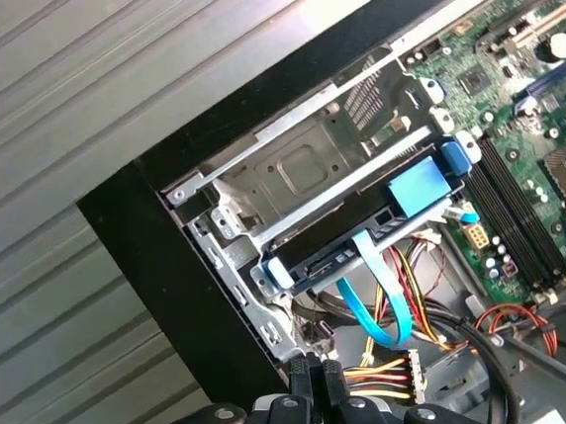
Seen from the camera, the disk near [364, 226] lies at a depth of 0.199 meters.
From the camera's viewpoint, the closer of the spot at pixel [11, 20] and the spot at pixel [277, 356] is the spot at pixel [277, 356].
The spot at pixel [229, 110] appears at a camera distance of 0.179 meters.
